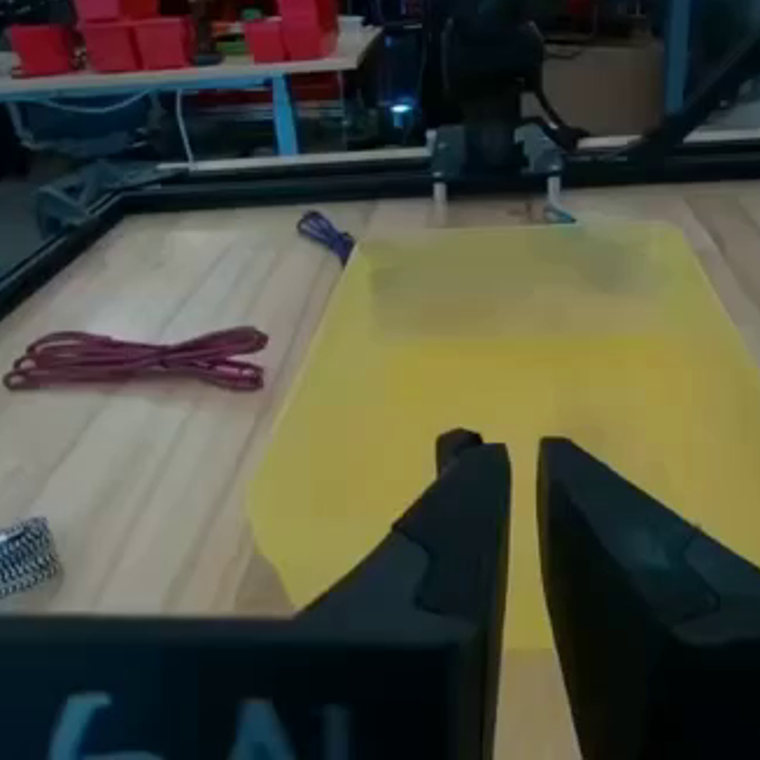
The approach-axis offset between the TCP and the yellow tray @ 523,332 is 0.349 m.
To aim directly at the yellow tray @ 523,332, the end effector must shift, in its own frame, down.
